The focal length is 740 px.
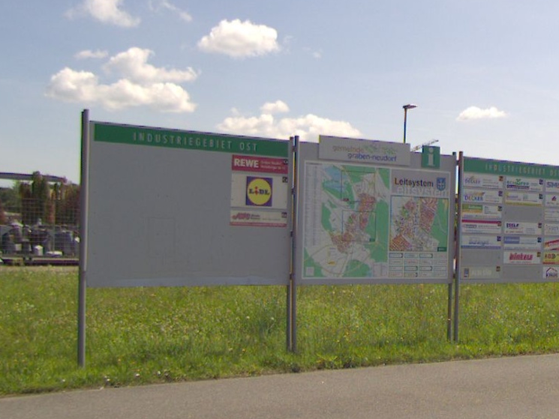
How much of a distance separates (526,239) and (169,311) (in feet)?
18.0

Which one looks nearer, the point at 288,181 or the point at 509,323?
the point at 288,181

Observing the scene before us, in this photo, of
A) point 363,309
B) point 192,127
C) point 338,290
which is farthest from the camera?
point 338,290

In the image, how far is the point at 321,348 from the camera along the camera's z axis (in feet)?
30.7

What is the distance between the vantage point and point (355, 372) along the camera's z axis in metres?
8.35

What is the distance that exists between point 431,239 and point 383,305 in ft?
5.43

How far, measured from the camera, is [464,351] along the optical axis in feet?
32.4

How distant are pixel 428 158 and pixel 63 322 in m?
5.37

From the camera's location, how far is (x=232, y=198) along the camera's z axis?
9392 millimetres

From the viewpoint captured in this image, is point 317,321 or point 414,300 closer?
point 317,321

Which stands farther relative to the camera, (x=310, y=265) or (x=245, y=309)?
(x=245, y=309)

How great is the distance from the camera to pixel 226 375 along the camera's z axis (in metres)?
8.25

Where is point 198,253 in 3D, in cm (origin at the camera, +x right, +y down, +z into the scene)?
(-95, 52, 920)

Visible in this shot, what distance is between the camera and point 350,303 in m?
11.7

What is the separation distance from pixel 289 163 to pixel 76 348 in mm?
3302

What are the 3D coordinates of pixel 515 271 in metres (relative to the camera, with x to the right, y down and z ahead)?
(3.66, 0.92, 11.07)

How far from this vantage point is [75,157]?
28.2 ft

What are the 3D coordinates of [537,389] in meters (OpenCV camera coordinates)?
(2.65, 1.78, 7.25)

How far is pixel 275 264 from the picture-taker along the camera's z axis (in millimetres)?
9620

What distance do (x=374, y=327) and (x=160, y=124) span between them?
3997 mm

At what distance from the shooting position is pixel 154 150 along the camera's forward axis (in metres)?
9.00

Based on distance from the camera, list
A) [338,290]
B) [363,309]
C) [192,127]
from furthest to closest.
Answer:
1. [338,290]
2. [363,309]
3. [192,127]

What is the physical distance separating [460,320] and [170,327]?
4.30m
